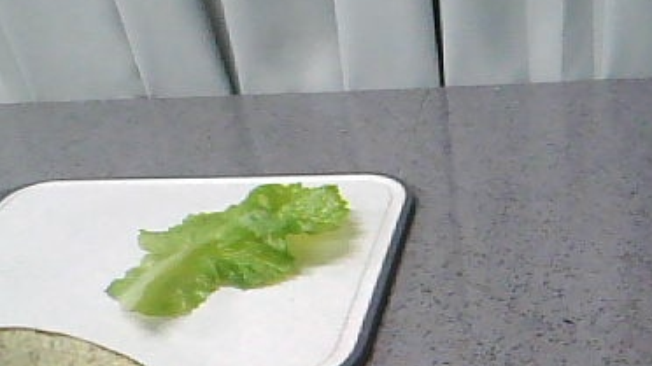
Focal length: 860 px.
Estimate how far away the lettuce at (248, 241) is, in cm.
50.6
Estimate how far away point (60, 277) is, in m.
0.542
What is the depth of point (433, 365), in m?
0.442
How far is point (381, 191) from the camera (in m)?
0.598
